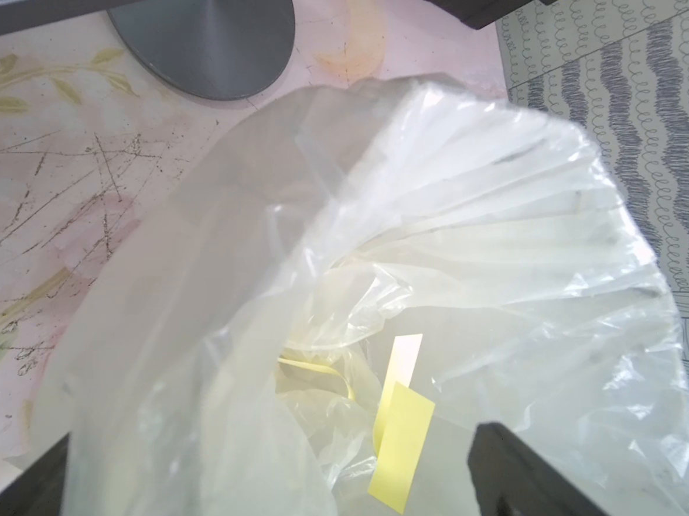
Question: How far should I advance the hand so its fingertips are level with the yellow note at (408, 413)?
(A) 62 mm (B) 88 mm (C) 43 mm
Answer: (B) 88 mm

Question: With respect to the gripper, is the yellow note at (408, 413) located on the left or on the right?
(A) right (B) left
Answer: (A) right

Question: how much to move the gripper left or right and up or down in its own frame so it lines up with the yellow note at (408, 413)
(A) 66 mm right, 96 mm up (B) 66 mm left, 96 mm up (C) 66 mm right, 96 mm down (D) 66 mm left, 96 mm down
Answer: (C) 66 mm right, 96 mm down

